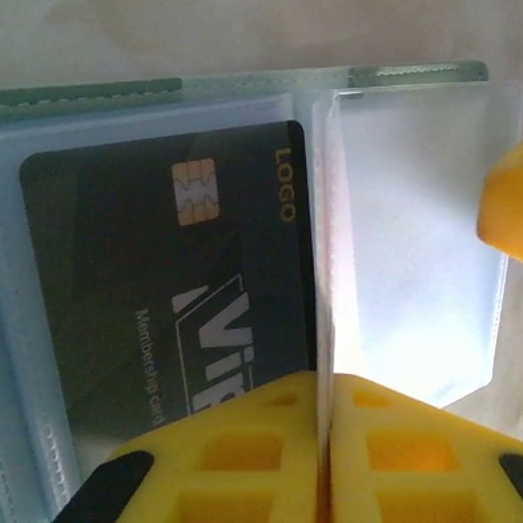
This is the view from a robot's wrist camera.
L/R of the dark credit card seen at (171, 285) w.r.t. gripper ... left
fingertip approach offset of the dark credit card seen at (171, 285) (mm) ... 7
